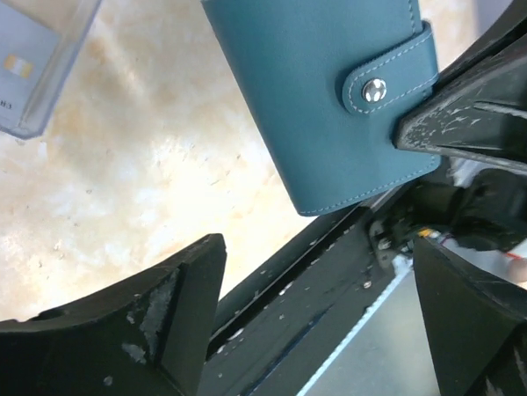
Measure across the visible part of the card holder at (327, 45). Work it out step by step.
Real span ≈ 7.6 cm
Edges: (248, 106), (431, 33)
Apparent span = √((431 − 248)² + (106 − 33)²) = 197 px
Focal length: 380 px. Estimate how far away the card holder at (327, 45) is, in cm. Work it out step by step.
Depth = focal length × real span ÷ apparent span = 380 × 7.6 ÷ 197 = 14.7 cm
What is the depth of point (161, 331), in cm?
9.2
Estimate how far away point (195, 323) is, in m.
0.117
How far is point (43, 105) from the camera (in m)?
0.223
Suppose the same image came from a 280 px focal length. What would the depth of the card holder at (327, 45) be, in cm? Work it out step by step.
Depth = focal length × real span ÷ apparent span = 280 × 7.6 ÷ 197 = 10.8 cm
